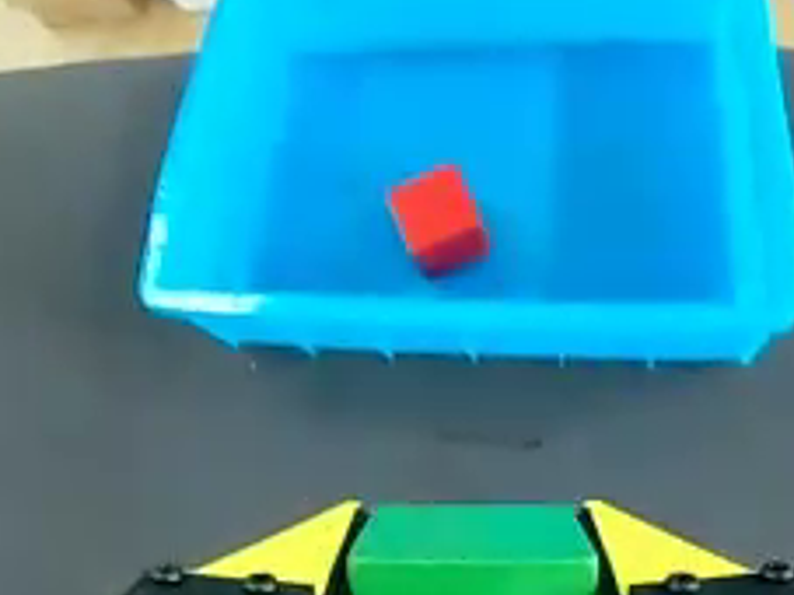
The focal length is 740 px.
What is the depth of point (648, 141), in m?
0.311
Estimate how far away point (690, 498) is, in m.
0.254
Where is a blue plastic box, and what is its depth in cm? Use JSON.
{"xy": [589, 61], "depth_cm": 32.9}
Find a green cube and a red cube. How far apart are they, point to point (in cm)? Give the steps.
Green cube: at (470, 593), depth: about 9.0 cm
Red cube: at (431, 208), depth: about 27.9 cm
Difference across the image: about 6.4 cm
Depth difference = 27.9 - 9.0 = 18.9 cm
Distance = sqrt(difference across the image^2 + depth difference^2) = sqrt(6.4^2 + 18.9^2) = 20.0 cm
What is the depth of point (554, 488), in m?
0.262
